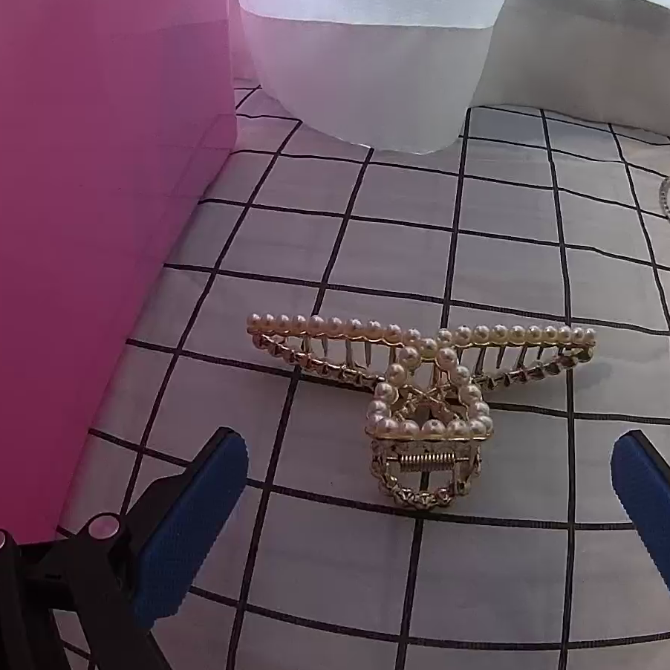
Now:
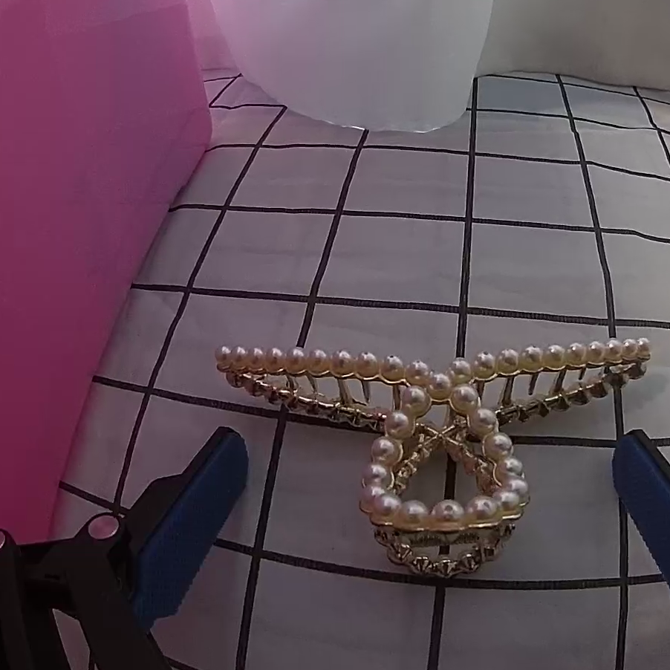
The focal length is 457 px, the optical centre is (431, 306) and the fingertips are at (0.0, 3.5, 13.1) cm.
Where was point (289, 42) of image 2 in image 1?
[311, 66]
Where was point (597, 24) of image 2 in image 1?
[581, 66]
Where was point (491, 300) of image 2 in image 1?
[469, 295]
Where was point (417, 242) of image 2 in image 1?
[410, 246]
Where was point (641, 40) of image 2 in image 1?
[620, 82]
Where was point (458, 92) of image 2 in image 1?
[453, 120]
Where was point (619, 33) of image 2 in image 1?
[601, 76]
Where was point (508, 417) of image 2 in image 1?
[478, 385]
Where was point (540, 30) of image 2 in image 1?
[530, 70]
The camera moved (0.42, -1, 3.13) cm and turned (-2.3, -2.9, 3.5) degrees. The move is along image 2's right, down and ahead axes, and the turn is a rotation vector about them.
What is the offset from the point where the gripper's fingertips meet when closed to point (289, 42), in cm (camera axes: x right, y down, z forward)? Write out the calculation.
Match in image 1: (311, 66)
Lens distortion: too large to triangulate
Depth by eye: about 16.7 cm
Right of the camera: about -6.1 cm
Down from the camera: about -11.4 cm
From the fingertips = (right, down, depth) - fingertips = (-6.1, -11.4, 16.7) - (0.0, 3.5, 13.1) = (-6.1, -14.9, 3.6) cm
Between the fingers? no
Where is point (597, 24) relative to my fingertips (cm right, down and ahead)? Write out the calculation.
Match in image 1: (581, 66)
Lens distortion: too large to triangulate
Depth by eye: about 20.4 cm
Right of the camera: about 9.2 cm
Down from the camera: about -15.5 cm
From the fingertips = (right, down, depth) - fingertips = (9.2, -15.5, 20.4) - (0.0, 3.5, 13.1) = (9.2, -19.0, 7.3) cm
Between the fingers? no
